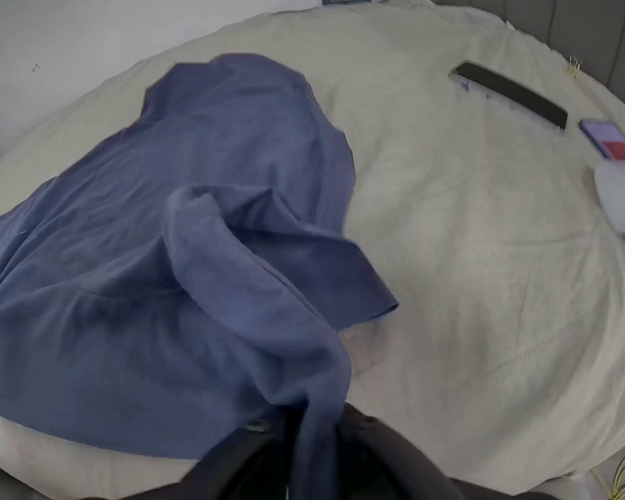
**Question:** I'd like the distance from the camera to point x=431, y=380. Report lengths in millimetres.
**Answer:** About 124 millimetres

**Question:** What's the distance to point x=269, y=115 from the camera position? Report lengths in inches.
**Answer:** About 10.3 inches

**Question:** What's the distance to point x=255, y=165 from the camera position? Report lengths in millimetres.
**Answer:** About 223 millimetres

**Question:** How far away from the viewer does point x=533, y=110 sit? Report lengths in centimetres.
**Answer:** About 23.6 centimetres

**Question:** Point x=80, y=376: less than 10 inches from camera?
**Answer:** Yep

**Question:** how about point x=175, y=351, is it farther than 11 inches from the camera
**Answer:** Nope

